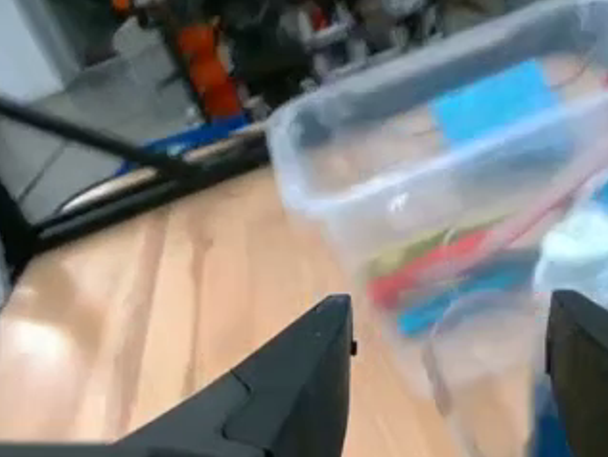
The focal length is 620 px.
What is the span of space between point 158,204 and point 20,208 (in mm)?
158

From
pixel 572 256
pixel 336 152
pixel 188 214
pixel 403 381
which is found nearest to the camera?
pixel 572 256

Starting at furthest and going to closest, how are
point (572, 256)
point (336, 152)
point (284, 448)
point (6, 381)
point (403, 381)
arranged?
point (6, 381)
point (336, 152)
point (403, 381)
point (572, 256)
point (284, 448)

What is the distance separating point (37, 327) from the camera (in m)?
0.635

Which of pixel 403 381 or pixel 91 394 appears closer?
pixel 403 381

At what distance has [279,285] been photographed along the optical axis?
0.531 meters

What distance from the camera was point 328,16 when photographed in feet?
7.345

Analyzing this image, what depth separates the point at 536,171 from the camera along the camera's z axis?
1.010 feet

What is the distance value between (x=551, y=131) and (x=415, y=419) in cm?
17.6

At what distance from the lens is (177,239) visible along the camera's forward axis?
0.693m

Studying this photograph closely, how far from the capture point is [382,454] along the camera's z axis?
0.337 m

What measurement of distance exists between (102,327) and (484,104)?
0.386 metres

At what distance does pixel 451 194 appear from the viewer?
30.8cm

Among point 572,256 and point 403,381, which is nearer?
point 572,256

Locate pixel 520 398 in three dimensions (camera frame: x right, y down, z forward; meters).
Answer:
(0.120, 0.094, 0.331)

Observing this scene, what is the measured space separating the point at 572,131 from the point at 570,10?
18.5cm

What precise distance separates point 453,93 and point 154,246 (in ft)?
1.267

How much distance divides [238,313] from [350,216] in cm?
23.0

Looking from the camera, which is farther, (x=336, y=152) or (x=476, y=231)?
(x=336, y=152)

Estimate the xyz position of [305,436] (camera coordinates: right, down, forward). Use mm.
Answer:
(0, 24, 73)

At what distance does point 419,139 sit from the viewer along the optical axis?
47.1 centimetres

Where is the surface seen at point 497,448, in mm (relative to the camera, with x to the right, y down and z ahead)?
(100, 113, 310)

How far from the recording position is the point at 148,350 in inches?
20.45
